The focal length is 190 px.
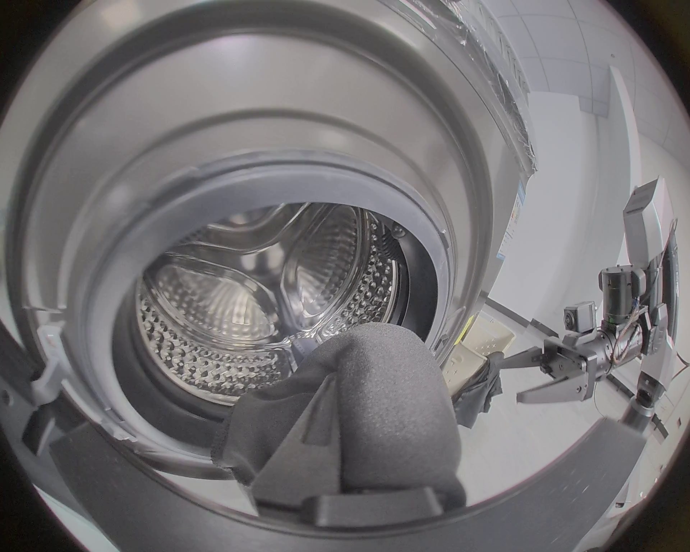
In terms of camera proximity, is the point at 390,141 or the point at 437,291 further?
the point at 437,291

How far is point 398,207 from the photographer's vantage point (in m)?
0.10

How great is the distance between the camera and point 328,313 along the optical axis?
0.51 m

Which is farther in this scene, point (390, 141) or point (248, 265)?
point (248, 265)

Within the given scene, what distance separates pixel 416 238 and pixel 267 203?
0.10 meters

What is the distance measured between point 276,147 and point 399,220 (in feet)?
0.24

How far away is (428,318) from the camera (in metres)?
0.20

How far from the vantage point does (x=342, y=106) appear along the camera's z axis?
0.07m

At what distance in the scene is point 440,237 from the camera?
133 millimetres

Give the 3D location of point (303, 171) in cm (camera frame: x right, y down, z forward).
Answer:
(-1.6, -4.2, 6.8)

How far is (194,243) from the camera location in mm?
287

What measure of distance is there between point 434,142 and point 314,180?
0.279ft

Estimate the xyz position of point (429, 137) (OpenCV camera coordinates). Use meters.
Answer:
(0.052, -0.085, 0.092)

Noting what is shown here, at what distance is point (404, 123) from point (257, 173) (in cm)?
8.2

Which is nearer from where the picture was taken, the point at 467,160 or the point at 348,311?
the point at 467,160

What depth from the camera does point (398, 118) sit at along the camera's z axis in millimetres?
79

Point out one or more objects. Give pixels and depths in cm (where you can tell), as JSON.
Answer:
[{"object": "steel drum", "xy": [244, 303], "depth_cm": 38.6}, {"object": "garment", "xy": [380, 402]}]

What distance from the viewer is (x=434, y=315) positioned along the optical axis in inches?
7.39
